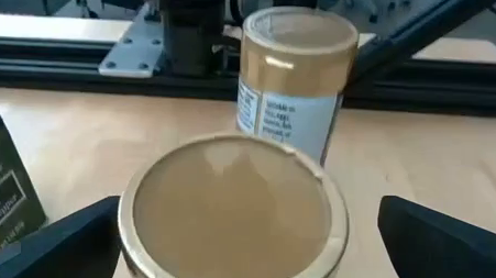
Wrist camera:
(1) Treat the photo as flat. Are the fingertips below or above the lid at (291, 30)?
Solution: The fingertips appear below the lid at (291, 30) in the photo.
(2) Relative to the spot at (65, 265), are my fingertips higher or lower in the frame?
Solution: In the frame, the fingertips appear higher than the spot at (65, 265).
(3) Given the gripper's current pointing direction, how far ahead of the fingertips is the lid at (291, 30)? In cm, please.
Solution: Close to 10.3 cm.
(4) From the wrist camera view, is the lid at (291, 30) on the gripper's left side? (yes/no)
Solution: No
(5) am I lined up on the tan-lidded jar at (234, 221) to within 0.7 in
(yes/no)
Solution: Yes
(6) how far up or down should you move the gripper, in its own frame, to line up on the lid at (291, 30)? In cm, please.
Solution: Move the gripper 5.3 cm up.
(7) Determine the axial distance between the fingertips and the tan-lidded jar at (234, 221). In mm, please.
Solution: Around 8 mm to go.
